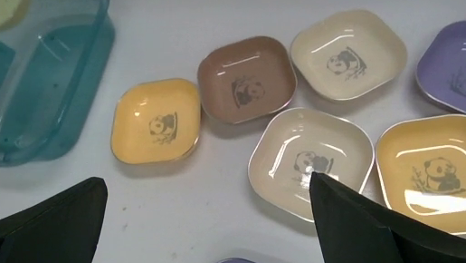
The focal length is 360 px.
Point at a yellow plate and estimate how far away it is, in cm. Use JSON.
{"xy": [156, 121], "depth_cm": 58.2}
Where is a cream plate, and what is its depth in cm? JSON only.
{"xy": [303, 141], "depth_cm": 50.5}
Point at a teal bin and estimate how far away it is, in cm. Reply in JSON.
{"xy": [17, 108], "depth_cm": 67.8}
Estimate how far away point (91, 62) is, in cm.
61.8
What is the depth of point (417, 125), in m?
0.448
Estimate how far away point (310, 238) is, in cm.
44.8
